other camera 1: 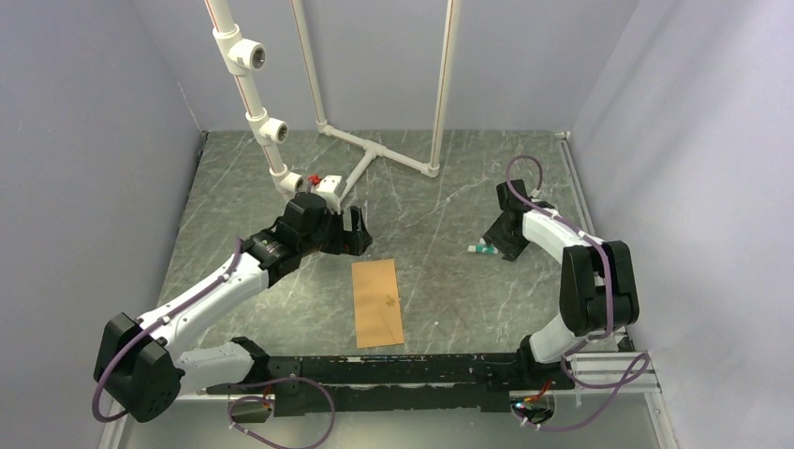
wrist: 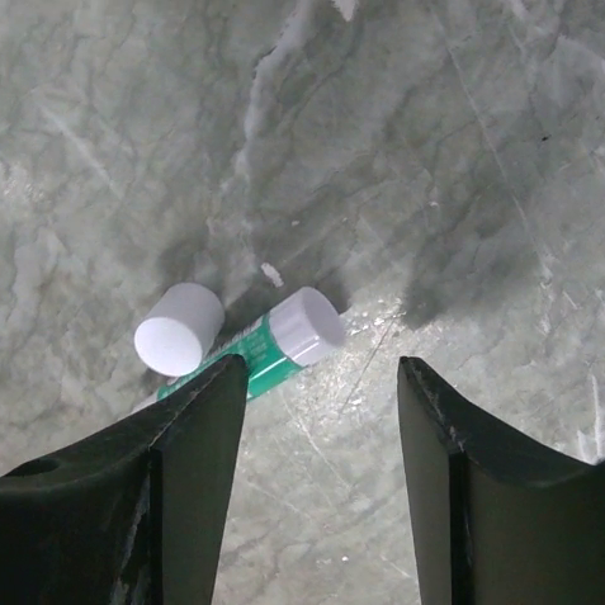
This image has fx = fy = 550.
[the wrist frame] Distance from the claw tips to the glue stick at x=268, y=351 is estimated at 15 millimetres.
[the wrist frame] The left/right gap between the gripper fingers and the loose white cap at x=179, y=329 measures 39 millimetres left.
